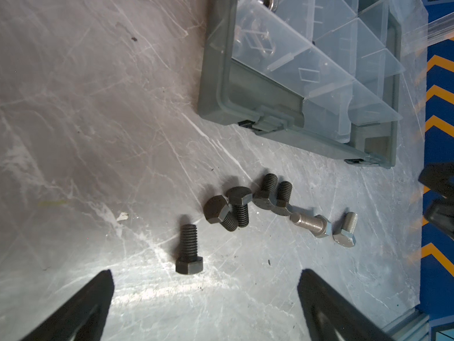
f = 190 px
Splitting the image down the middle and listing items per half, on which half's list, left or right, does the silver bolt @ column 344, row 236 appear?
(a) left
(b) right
b
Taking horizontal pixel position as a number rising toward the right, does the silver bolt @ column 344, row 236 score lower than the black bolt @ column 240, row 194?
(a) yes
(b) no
b
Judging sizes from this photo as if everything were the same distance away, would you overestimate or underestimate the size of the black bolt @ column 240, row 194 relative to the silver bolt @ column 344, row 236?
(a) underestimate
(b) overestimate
b
